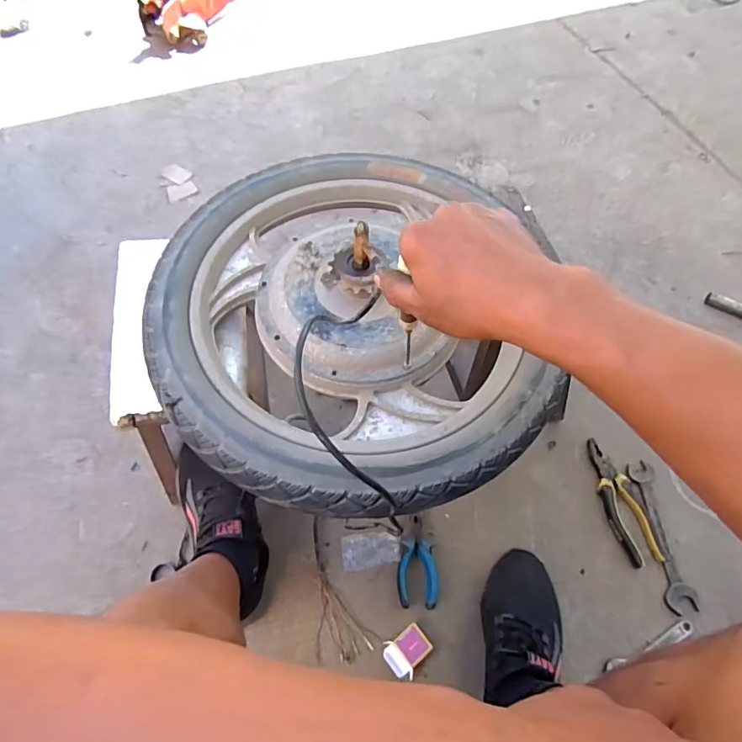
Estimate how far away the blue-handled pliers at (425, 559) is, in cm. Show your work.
Edge pixels: (415, 516), (431, 610)
True span across the line of sight ≈ 13.6 cm
Span in pixels = √((431 − 415)² + (610 − 516)²) = 95 px
Focal length ≈ 480 px
Distance = focal length × true span / span in pixels = 480 × 13.6 / 95 = 68.7 cm
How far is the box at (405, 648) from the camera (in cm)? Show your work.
Edge pixels: (389, 669), (428, 638)
True span across the line of sight ≈ 6.5 cm
Span in pixels = √((428 − 389)² + (669 − 638)²) = 50 px
Distance = focal length × true span / span in pixels = 480 × 6.5 / 50 = 62.4 cm
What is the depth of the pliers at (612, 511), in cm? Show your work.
Edge pixels: (588, 438), (643, 562)
True span across the line of sight ≈ 20.8 cm
Span in pixels = √((643 − 588)² + (562 − 438)²) = 136 px
Distance = focal length × true span / span in pixels = 480 × 20.8 / 136 = 73.4 cm
